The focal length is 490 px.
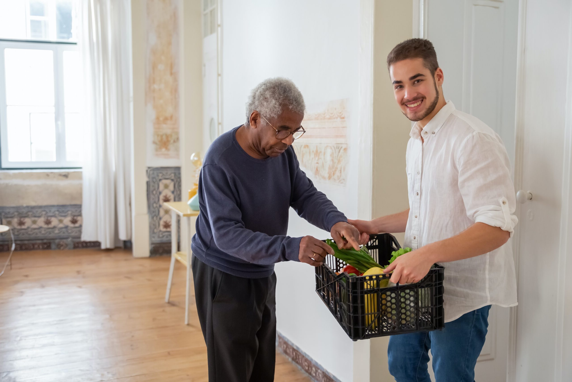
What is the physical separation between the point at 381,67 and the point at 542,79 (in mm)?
773

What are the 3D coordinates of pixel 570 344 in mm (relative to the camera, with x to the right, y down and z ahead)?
(923, 497, 1595)

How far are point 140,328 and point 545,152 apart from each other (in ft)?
10.3

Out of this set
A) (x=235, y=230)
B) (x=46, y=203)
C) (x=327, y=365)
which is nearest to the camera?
(x=235, y=230)

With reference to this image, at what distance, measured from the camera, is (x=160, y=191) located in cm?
594

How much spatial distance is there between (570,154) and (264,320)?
51.9 inches

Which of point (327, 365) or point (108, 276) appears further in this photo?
point (108, 276)

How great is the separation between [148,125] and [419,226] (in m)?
4.66

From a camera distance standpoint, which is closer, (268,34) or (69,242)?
(268,34)

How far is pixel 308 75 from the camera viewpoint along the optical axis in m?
2.95

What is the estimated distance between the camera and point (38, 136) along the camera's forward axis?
6.41 metres

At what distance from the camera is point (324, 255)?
5.39 ft

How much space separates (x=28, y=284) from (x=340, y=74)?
390 cm

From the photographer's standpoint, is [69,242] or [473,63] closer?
[473,63]

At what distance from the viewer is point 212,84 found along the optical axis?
5387 mm

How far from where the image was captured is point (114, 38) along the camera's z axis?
20.0 ft

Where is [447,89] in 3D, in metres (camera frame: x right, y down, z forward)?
(0.78, -0.49, 2.37)

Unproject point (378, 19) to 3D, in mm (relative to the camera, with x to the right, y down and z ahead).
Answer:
(422, -780, 2232)

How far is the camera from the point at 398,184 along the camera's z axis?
2.37m

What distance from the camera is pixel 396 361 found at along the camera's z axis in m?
1.81

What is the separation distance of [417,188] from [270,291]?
0.78m

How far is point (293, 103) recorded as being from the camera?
68.5 inches

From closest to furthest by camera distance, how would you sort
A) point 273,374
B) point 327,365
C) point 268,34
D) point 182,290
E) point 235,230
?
1. point 235,230
2. point 273,374
3. point 327,365
4. point 268,34
5. point 182,290
